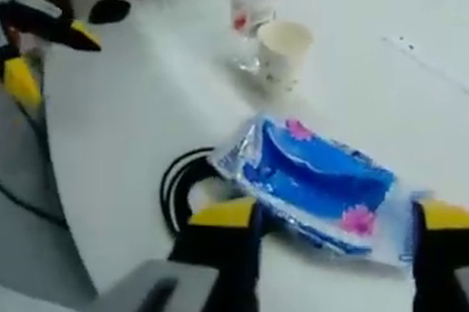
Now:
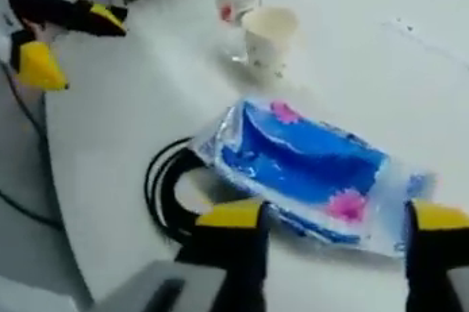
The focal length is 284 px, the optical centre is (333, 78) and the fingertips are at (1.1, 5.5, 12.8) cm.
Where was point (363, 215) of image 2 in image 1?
[373, 229]
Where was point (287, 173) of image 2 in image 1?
[304, 189]
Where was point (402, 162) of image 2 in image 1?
[402, 178]
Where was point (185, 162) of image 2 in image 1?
[198, 172]
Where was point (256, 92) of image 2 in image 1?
[267, 105]
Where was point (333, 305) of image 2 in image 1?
[344, 310]
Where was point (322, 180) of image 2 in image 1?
[335, 196]
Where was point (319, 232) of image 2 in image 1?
[334, 244]
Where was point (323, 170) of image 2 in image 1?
[337, 188]
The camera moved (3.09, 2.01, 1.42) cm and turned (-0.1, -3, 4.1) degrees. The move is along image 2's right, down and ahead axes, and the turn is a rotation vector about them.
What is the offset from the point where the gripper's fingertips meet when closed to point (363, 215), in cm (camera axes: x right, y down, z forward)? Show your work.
Same point in image 1: (373, 229)
Lens distortion: too large to triangulate
Depth ≈ 19.8 cm
Right of the camera ≈ 2.3 cm
Down from the camera ≈ 10.5 cm
From the fingertips = (right, down, depth) - fingertips = (2.3, 10.5, 19.8) - (1.1, 5.5, 12.8) = (1.2, 5.0, 7.0) cm
Is that point where the fingertips would close? no
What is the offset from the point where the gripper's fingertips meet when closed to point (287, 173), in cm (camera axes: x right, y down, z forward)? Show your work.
Same point in image 1: (304, 189)
Lens distortion: small
Without the rotation = (304, 189) rotated by (0.1, 3, -4.1) degrees = (327, 189)
Shift in x = 327 - 287 = 40 px
Pixels from centre = 327 - 333 = -6 px
Depth = (focal length * move right - pixels from centre * move ahead) / shift = (284 * 3.09 - (-6) * 1.42) / 40 = (877.56 - (-8.52)) / 40 = 886.08 / 40 = 22.2 cm
Right of the camera ≈ -3.8 cm
Down from the camera ≈ 7.8 cm
From the fingertips = (right, down, depth) - fingertips = (-3.8, 7.8, 22.2) - (1.1, 5.5, 12.8) = (-4.9, 2.3, 9.4) cm
Is that point where the fingertips would close? no
